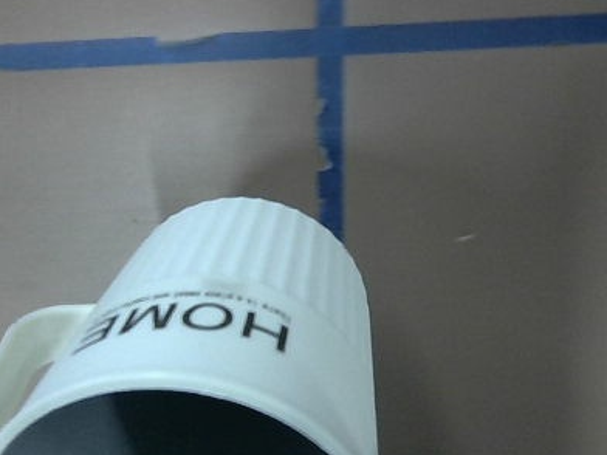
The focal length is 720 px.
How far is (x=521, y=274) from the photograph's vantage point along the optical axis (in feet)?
0.898

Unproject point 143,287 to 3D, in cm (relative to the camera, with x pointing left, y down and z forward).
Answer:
(3.7, 1.4, 16.5)

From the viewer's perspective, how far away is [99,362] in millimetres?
136

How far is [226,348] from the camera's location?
0.140 metres

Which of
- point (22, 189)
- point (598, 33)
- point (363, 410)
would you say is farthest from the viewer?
point (22, 189)

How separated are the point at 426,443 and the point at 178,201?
0.143 meters

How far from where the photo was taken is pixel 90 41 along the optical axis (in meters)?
0.272

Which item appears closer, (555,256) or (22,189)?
(555,256)

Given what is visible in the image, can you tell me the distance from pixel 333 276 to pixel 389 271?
92 mm

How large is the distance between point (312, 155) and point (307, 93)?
23 mm

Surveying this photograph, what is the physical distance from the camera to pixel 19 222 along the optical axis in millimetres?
294

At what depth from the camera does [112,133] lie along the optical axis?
280 millimetres

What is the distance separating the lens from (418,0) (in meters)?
0.254

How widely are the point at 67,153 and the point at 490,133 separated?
16.2 cm

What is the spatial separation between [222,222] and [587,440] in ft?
0.616

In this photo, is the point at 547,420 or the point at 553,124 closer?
the point at 553,124

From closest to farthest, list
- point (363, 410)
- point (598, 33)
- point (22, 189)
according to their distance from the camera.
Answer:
point (363, 410) → point (598, 33) → point (22, 189)

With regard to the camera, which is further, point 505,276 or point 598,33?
point 505,276

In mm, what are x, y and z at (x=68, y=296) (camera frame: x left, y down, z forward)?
(98, 29, 300)

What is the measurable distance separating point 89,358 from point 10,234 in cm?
17.6

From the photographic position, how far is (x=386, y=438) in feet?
0.978

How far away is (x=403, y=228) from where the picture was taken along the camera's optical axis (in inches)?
10.82

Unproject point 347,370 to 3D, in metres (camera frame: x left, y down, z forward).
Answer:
(-0.010, 0.032, 0.159)
